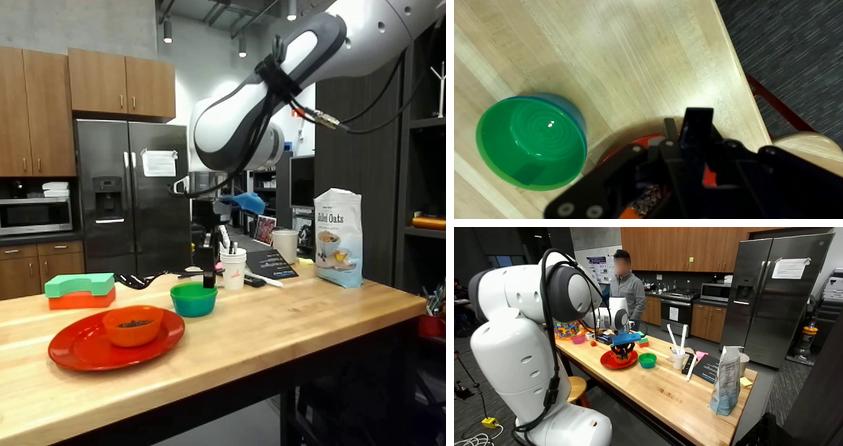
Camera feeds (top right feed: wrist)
1. Across, is the green bowl located at (545, 131) bigger than 7 cm?
A) No
B) Yes
B) Yes
2. Depth to the green bowl located at (545, 131), please.
A) 15.4 cm
B) 8.1 cm
C) 29.2 cm
C) 29.2 cm
